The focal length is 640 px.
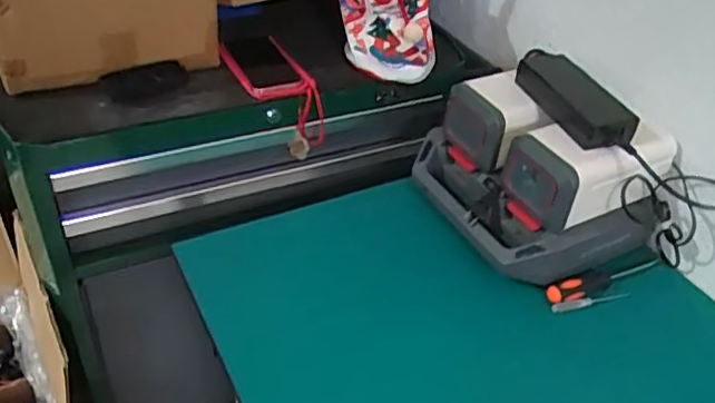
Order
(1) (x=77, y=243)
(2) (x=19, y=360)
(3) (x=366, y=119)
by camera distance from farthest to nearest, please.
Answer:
(2) (x=19, y=360), (3) (x=366, y=119), (1) (x=77, y=243)

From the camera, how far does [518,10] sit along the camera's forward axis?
100.9 cm

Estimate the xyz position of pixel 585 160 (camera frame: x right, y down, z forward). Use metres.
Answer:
(0.264, -0.047, 0.747)

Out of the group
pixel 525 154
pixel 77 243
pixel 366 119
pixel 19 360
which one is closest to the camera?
pixel 525 154

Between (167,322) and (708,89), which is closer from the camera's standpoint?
(708,89)

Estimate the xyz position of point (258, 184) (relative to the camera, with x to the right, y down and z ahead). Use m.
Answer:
(-0.146, -0.026, 0.955)

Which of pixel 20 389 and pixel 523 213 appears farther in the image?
pixel 20 389

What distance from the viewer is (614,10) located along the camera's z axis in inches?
36.45

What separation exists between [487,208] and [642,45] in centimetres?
32.7

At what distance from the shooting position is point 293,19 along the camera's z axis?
1.011 meters

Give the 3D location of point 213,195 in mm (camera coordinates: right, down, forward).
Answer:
(-207, -9, 926)

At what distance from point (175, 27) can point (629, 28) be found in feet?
2.068

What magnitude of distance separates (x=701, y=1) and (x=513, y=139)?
289 millimetres

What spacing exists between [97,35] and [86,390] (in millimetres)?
632

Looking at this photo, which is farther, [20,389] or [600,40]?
[20,389]

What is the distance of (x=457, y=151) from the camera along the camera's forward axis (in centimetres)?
90.1

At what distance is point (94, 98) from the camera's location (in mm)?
813

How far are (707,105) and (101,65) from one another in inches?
31.12

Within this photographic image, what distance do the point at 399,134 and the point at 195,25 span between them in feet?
1.133

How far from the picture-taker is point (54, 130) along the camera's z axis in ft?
2.744

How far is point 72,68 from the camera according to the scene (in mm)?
858

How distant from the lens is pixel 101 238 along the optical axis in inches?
35.00

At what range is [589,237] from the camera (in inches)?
31.48
